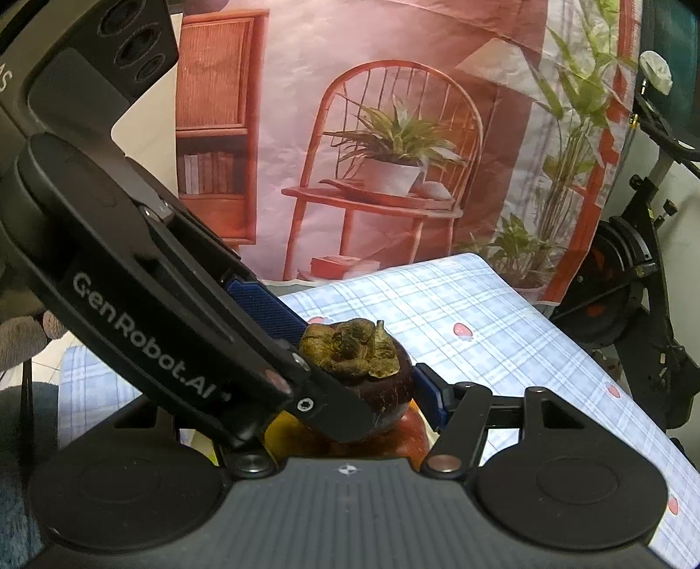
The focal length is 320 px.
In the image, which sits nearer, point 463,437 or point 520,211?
point 463,437

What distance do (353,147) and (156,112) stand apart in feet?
1.629

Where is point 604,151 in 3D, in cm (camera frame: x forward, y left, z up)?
(69.6, -78.4, 41.2)

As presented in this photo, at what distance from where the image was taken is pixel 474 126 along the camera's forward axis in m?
0.689

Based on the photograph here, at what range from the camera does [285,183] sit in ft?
2.484

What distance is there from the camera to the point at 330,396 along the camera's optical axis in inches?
3.49

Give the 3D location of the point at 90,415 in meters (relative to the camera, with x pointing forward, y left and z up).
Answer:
(0.197, 0.210, -0.105)

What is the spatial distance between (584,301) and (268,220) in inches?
43.05

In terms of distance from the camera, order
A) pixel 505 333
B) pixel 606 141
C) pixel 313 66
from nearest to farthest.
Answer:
pixel 505 333 → pixel 313 66 → pixel 606 141

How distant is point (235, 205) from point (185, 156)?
0.182 m

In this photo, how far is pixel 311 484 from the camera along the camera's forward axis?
51 mm

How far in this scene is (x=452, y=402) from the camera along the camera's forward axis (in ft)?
0.323

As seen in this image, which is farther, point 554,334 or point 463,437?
point 554,334

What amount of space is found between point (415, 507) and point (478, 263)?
1.638 ft

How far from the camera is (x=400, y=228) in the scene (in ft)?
2.779

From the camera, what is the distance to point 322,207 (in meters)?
0.805

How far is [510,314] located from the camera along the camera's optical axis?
38.8 cm

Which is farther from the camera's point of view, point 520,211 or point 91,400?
point 520,211

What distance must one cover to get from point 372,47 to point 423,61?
118 mm

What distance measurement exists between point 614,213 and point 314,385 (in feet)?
4.421

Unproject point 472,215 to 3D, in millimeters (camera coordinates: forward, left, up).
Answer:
(832, -348, 197)

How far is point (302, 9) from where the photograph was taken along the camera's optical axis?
0.512 metres

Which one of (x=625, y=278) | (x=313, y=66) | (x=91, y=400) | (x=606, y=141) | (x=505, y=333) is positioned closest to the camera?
(x=91, y=400)
